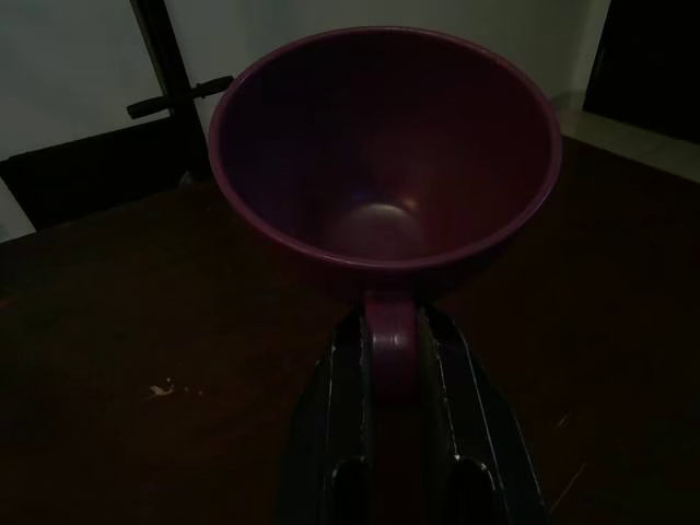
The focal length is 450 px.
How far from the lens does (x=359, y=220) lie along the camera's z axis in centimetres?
17.2

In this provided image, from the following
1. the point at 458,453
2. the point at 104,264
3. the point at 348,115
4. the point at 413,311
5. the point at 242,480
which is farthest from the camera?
the point at 104,264

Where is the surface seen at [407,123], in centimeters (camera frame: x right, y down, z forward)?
(1.9, -5.0, 16.2)

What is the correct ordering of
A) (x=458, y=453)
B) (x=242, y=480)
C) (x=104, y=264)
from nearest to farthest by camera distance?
(x=458, y=453) → (x=242, y=480) → (x=104, y=264)

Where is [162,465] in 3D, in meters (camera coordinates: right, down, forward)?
(-0.097, 0.103, 0.225)

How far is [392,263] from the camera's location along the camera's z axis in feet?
0.290

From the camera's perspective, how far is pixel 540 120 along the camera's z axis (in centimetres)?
11.0

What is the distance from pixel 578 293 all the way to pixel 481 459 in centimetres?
27.0

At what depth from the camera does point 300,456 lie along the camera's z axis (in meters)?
0.071

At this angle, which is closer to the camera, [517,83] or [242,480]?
[517,83]

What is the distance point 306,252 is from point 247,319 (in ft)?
0.738

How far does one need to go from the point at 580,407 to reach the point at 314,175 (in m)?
0.186

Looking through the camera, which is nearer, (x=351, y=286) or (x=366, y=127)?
(x=351, y=286)

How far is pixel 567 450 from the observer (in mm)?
217

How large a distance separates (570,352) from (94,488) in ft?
0.873

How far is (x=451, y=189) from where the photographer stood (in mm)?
162

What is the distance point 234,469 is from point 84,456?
3.24 inches

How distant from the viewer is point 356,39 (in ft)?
0.445

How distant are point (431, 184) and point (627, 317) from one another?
19.7 cm

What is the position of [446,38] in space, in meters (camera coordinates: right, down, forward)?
(0.027, -0.066, 0.132)

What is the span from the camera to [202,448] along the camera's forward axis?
0.231 meters

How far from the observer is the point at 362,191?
0.175 meters

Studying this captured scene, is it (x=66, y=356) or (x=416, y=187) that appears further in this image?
(x=66, y=356)
